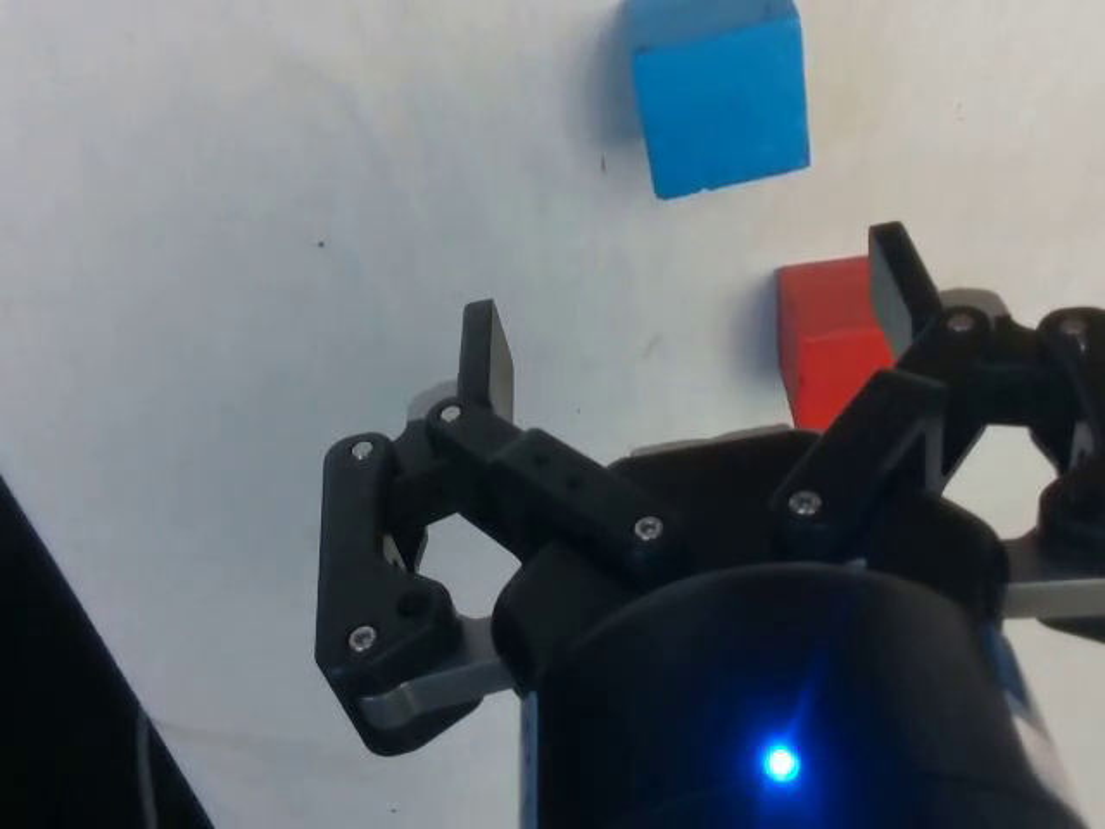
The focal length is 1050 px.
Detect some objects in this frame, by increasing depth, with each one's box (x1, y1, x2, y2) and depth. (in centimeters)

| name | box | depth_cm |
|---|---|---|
| blue cube | [628, 0, 810, 199] | 31.5 |
| red cube | [777, 257, 893, 430] | 37.6 |

